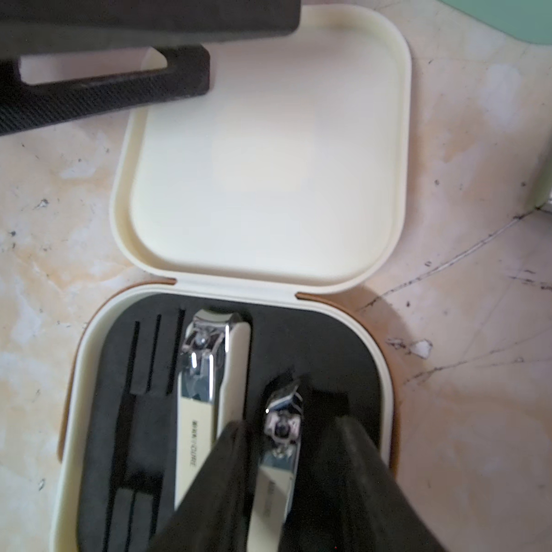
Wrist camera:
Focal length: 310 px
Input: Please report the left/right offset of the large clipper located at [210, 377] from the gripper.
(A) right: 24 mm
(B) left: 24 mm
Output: B
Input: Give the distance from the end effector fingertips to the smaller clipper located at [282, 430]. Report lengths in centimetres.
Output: 0.5 cm
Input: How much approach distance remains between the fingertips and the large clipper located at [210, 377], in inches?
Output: 0.5 in
